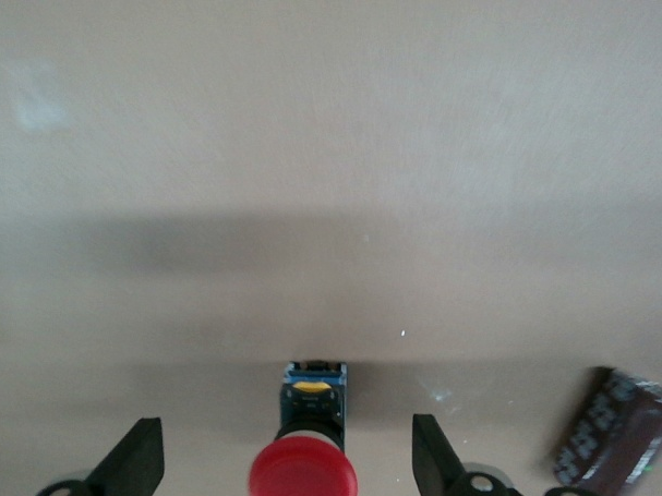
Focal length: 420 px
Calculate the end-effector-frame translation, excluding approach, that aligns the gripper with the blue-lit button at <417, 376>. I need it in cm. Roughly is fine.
no blue-lit button in this image
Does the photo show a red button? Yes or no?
yes
